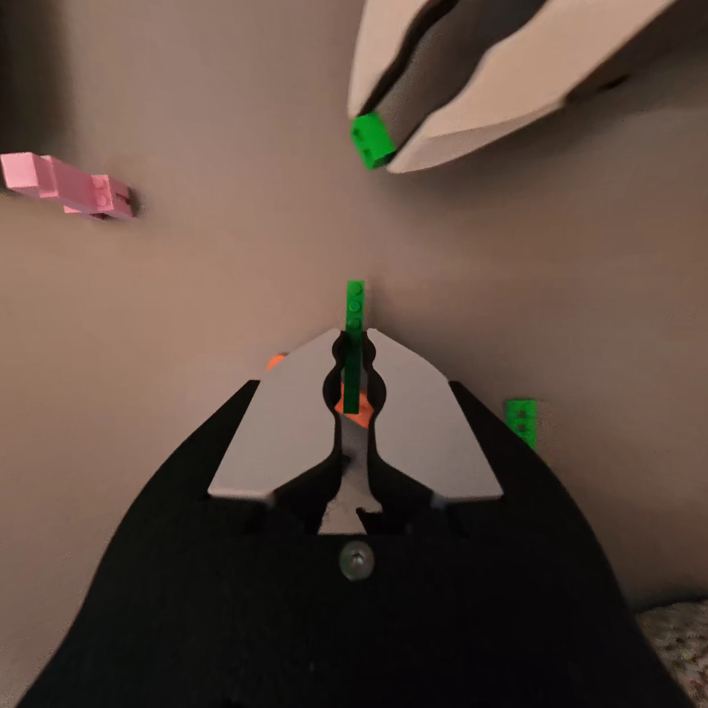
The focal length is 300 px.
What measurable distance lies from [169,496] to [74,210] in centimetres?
16.2

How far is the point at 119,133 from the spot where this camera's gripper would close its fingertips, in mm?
160

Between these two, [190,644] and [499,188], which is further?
[499,188]

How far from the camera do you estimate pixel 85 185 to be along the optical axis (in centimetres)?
13.9

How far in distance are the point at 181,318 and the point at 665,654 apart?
367 millimetres

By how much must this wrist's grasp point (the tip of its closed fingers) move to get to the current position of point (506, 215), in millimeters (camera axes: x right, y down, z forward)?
(81, -65, 14)

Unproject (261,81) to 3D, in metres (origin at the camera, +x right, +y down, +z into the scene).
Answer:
(-0.046, -0.137, 0.149)

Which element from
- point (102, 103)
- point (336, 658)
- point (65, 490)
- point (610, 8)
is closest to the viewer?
point (336, 658)

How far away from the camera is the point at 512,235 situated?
160 millimetres

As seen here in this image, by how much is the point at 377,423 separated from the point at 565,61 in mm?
113

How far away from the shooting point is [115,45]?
147 mm

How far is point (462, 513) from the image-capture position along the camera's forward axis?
0.198 ft

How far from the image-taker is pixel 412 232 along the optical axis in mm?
160

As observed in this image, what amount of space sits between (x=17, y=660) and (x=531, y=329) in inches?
15.18

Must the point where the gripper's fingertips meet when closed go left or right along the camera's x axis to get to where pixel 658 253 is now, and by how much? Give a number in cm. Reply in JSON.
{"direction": "right", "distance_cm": 16.4}

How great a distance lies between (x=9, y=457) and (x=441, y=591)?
25.6 cm

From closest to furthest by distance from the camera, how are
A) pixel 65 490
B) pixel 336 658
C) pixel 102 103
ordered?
1. pixel 336 658
2. pixel 102 103
3. pixel 65 490

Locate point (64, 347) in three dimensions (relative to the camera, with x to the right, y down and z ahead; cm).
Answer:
(-16.4, -0.3, 16.8)

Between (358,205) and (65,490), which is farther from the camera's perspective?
(65,490)

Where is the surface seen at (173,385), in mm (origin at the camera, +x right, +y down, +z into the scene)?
(-104, 18, 171)

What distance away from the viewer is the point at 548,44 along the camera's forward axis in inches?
3.22

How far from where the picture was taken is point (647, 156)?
154 millimetres

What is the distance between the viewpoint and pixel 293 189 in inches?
6.17

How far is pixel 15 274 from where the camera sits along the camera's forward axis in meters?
0.163

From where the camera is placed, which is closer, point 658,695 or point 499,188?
point 658,695

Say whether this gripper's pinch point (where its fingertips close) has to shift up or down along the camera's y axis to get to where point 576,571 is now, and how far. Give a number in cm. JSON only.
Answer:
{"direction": "down", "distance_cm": 4.7}

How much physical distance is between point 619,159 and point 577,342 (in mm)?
96
